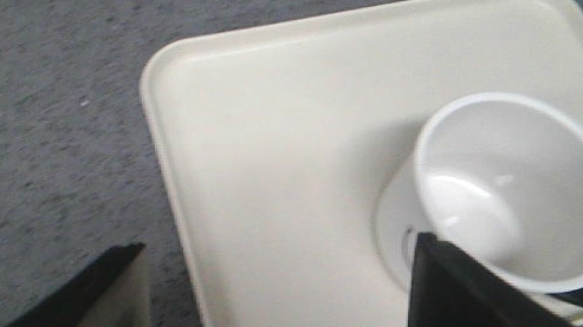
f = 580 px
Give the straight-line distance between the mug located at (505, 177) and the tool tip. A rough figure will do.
It's 24 centimeters.

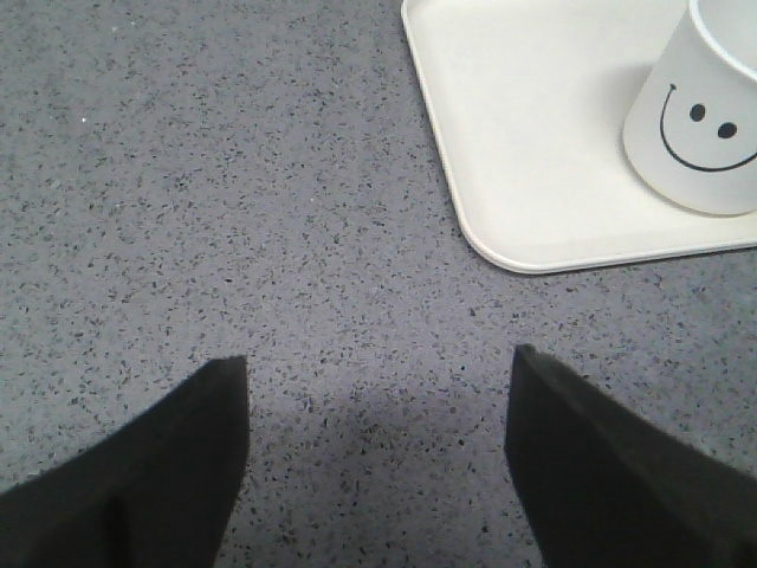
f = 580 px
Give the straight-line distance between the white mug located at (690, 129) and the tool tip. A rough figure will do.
It's 23 centimeters.

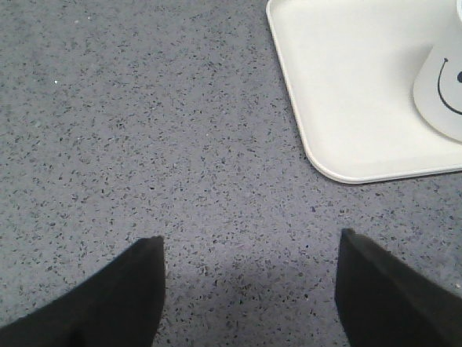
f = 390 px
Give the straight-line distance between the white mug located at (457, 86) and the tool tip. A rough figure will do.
It's 23 centimeters.

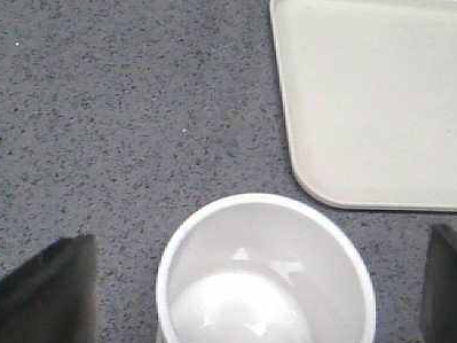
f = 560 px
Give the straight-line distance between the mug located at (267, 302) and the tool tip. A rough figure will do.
It's 21 centimeters.

